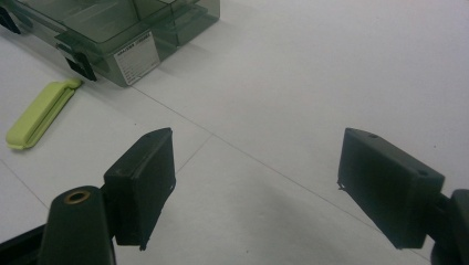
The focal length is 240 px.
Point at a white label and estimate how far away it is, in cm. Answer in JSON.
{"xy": [137, 59], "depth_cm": 18.1}
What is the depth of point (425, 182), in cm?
6.4
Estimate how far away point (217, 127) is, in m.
0.166
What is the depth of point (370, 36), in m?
0.229
